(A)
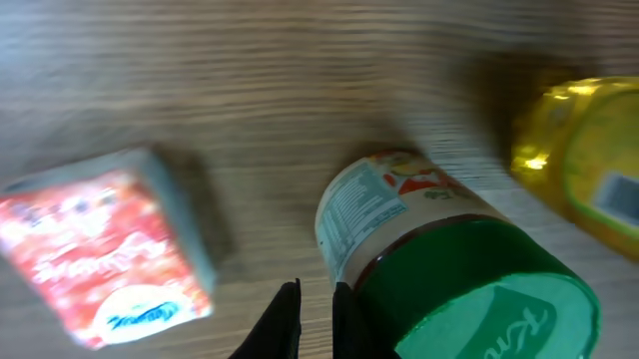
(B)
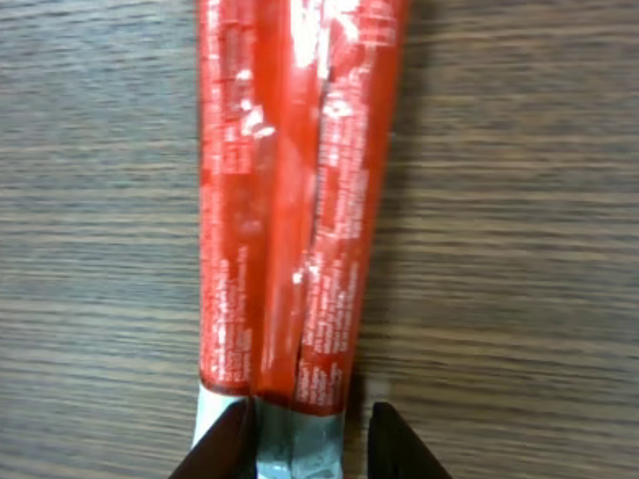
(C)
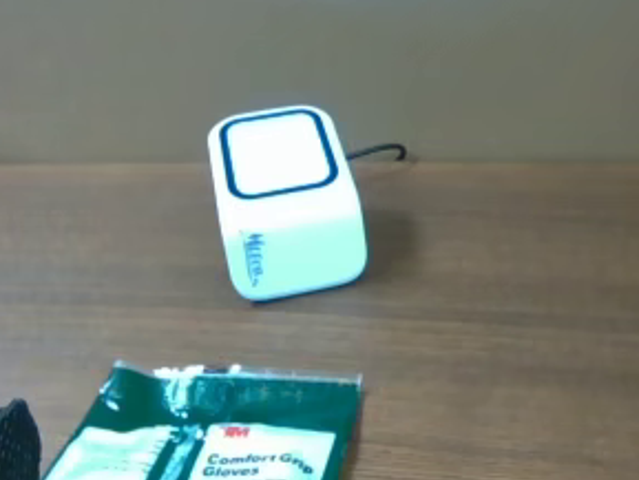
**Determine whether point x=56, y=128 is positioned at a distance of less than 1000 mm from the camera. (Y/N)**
Y

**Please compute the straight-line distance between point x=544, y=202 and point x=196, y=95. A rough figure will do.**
The vector from point x=544, y=202 to point x=196, y=95 has a length of 327 mm.

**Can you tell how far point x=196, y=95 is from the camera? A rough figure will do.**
The range from the camera to point x=196, y=95 is 660 mm.

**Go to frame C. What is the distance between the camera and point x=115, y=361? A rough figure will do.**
Point x=115, y=361 appears at a camera distance of 434 mm.

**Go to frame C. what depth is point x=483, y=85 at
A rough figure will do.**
From where the picture was taken, point x=483, y=85 is about 587 mm away.

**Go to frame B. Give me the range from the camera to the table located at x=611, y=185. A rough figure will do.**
As far as I can tell, the table located at x=611, y=185 is 77 mm from the camera.

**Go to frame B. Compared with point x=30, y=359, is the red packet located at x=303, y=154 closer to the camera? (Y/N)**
Y

